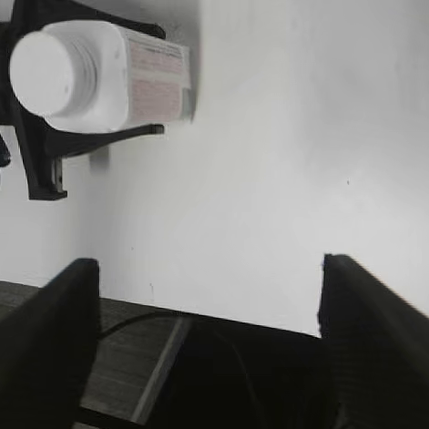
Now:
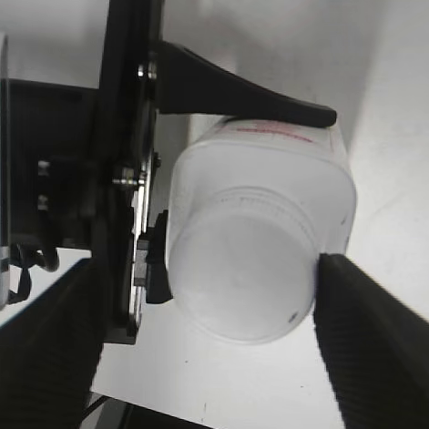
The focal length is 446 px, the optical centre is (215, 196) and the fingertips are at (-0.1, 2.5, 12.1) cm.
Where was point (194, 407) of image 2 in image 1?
[145, 290]
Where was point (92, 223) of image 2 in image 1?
[6, 94]
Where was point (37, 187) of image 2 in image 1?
out of view
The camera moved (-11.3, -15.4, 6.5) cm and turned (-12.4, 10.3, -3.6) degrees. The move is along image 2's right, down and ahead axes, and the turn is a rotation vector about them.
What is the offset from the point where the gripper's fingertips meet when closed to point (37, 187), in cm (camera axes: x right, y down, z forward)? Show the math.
Match in image 1: out of view, so can't triangulate
Depth by eye ≈ 15.4 cm
Right of the camera = (x - centre x) * depth / focal length = (37 - 215) * 15.4 / 446 = -6.1 cm
Down from the camera = (y - centre y) * depth / focal length = (187 - 196) * 15.4 / 446 = -0.3 cm
From the fingertips = (right, down, depth) - fingertips = (-6.1, -0.3, 15.4) - (-0.1, 2.5, 12.1) = (-6.0, -2.8, 3.3) cm
Between the fingers? no
